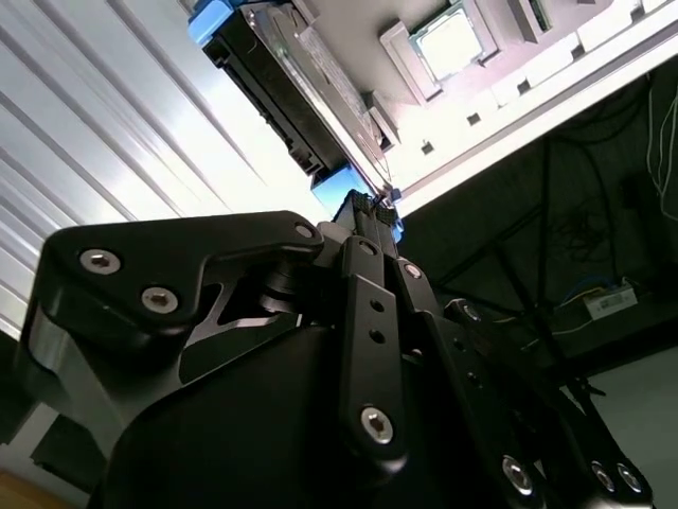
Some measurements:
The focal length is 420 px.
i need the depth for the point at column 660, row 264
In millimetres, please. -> 1332 millimetres.
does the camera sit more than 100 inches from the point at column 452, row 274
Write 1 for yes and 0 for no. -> 0
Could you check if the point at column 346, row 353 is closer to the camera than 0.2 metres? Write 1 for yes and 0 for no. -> 1
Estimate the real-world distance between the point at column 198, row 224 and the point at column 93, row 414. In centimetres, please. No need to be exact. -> 4 centimetres.
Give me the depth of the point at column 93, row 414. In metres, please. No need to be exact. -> 0.07 metres.
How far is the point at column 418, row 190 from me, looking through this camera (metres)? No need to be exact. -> 0.34 metres.
